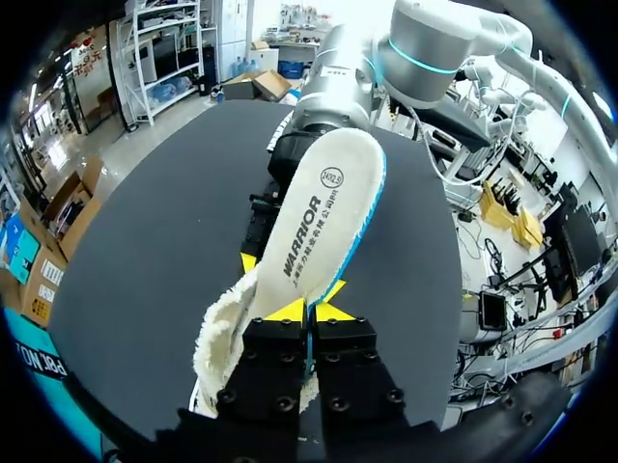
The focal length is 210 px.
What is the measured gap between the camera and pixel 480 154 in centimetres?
122.4

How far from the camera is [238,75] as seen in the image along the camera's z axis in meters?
2.751

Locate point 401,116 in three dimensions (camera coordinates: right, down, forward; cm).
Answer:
(54.0, -66.5, 101.1)

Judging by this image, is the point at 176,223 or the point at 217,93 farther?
the point at 217,93

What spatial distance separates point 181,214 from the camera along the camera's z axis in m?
0.270

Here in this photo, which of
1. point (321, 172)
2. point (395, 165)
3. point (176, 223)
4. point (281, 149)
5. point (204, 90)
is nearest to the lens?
point (321, 172)

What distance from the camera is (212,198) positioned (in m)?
0.295

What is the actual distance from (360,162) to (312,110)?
0.487 ft

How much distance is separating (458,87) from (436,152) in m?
2.598

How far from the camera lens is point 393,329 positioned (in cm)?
21.2

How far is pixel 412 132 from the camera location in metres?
1.104

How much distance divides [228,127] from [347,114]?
360 millimetres

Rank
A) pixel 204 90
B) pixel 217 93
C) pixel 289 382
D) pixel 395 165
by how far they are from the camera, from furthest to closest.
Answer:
pixel 204 90 > pixel 217 93 > pixel 395 165 > pixel 289 382

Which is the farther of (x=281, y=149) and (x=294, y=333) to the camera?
(x=281, y=149)

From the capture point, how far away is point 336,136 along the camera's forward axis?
0.303ft

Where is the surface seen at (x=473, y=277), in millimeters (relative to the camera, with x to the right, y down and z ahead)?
(1232, 385, 1151)

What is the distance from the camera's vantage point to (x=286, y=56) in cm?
311.3

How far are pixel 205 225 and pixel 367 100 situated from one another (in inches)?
10.75

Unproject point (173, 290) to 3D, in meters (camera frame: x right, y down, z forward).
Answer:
(-0.172, 0.080, 0.204)

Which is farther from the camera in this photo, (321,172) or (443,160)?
(443,160)

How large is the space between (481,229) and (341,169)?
2116 millimetres

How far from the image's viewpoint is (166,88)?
1.805 m

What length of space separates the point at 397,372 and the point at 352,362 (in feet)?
0.617
